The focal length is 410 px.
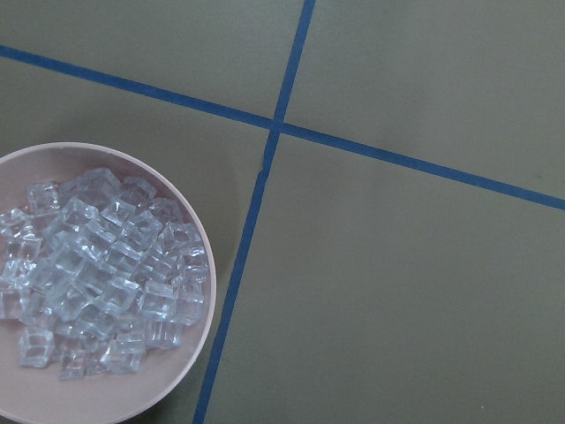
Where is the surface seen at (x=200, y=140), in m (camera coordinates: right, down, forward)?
(-0.077, -0.066, 0.382)

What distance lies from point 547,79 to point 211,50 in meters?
0.327

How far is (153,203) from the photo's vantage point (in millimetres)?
334

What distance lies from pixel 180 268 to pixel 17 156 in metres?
0.140

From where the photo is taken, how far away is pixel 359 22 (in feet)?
1.270

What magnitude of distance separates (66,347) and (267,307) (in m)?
0.173

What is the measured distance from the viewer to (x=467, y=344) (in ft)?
1.312

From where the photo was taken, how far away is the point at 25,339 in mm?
330

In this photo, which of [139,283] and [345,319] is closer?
[139,283]

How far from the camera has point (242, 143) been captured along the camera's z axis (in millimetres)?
384

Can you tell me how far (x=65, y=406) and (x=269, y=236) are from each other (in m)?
0.212

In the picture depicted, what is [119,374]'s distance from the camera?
0.336m

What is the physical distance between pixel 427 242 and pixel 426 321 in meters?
0.077

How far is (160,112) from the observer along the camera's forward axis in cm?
37.9

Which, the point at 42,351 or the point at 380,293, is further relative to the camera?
the point at 380,293

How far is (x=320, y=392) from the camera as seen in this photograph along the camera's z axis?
1.290 feet

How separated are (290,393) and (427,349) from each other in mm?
140

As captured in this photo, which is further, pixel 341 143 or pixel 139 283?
pixel 341 143

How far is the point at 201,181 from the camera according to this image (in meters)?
0.382

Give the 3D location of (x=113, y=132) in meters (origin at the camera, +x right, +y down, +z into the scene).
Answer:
(-0.157, -0.072, 0.377)

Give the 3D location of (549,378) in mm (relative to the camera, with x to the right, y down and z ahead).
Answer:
(265, 167, 405)
